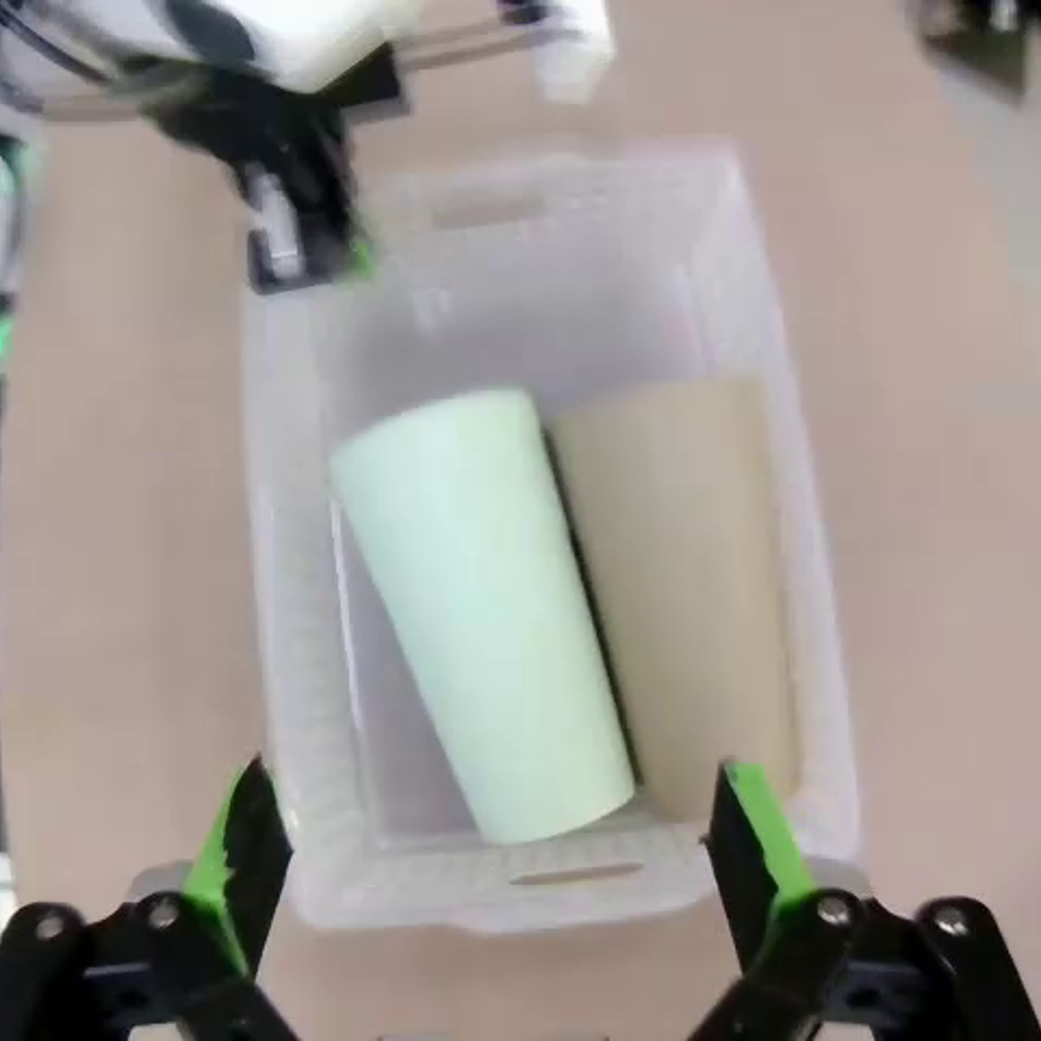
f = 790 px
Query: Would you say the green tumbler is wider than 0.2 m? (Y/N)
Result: N
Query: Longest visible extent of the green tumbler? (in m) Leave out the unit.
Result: 0.154
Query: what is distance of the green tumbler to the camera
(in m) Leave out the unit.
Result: 0.261
